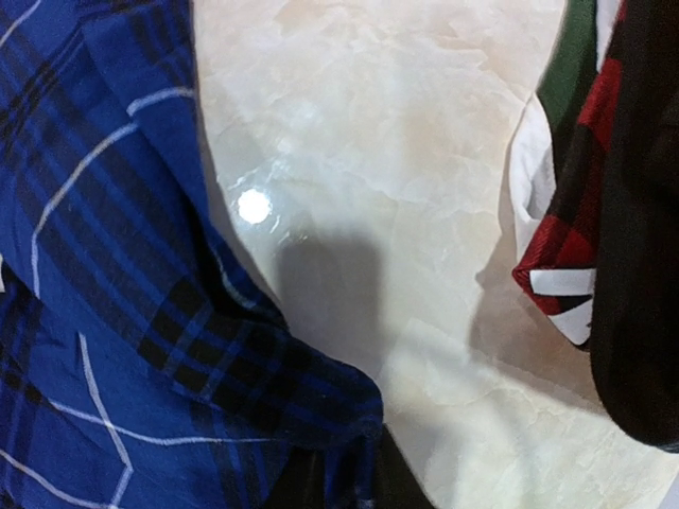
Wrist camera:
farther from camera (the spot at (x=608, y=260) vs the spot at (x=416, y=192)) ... spot at (x=416, y=192)
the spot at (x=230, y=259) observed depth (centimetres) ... 11
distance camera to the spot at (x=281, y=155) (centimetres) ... 12
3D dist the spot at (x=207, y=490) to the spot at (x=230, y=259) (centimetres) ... 9
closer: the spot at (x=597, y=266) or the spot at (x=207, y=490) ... spot at (x=597, y=266)
